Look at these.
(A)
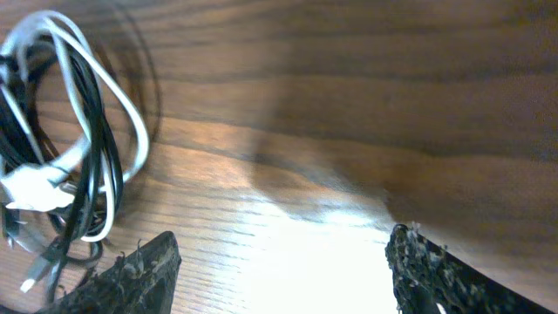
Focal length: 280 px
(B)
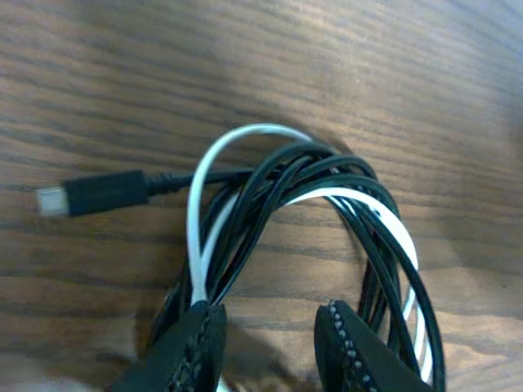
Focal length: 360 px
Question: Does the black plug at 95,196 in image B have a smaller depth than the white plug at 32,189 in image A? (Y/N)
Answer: Y.

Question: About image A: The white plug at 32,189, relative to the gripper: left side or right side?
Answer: left

